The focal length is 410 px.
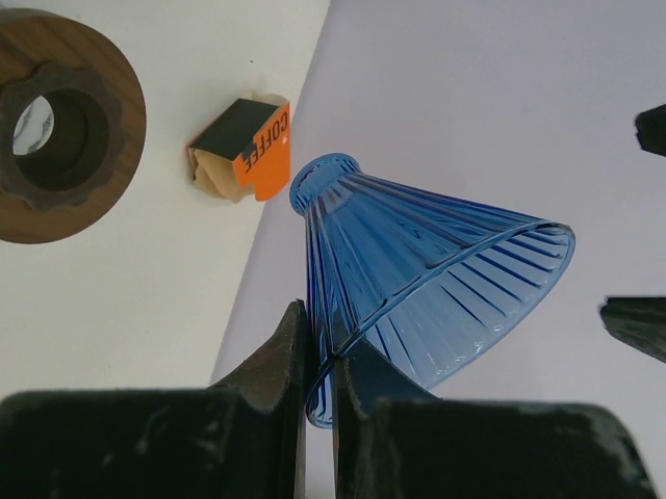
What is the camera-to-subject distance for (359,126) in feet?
2.019

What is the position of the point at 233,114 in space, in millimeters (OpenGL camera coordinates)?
(-112, 156, -459)

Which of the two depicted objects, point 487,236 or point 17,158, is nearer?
point 487,236

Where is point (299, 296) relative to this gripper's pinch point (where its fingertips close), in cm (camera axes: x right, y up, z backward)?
(-5.4, -5.5, -55.4)

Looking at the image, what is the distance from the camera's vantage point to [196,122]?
0.425 metres

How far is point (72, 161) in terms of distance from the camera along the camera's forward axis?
0.197 meters

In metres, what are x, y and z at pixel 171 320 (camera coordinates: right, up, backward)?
(-0.219, -0.092, -0.549)

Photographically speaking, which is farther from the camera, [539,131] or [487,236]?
[539,131]

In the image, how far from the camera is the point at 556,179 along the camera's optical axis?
547mm

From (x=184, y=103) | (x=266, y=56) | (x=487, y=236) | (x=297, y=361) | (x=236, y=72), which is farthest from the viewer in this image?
(x=266, y=56)

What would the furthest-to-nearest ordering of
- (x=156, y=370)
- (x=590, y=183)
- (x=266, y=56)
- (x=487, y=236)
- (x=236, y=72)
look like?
(x=156, y=370)
(x=590, y=183)
(x=266, y=56)
(x=236, y=72)
(x=487, y=236)

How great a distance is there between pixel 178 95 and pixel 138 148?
19.1 cm

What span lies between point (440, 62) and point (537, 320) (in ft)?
1.281

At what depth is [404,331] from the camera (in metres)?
0.164

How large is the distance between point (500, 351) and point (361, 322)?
0.567 meters

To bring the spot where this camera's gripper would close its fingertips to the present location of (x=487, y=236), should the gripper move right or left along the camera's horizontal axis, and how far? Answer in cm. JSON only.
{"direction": "right", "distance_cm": 4.6}

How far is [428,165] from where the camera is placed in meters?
0.596

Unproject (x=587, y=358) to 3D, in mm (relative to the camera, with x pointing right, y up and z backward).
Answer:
(363, -150, -575)

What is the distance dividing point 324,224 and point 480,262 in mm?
66

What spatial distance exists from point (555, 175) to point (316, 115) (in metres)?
0.353

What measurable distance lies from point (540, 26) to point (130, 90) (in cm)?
53.1

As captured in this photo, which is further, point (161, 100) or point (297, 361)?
point (161, 100)

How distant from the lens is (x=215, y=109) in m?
0.448

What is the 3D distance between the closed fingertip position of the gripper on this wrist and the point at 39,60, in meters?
0.143

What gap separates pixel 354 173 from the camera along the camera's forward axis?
5.99 inches

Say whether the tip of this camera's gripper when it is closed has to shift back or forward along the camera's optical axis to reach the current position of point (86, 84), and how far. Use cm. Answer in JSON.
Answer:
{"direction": "forward", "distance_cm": 2.6}

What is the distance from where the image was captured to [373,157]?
0.619 metres
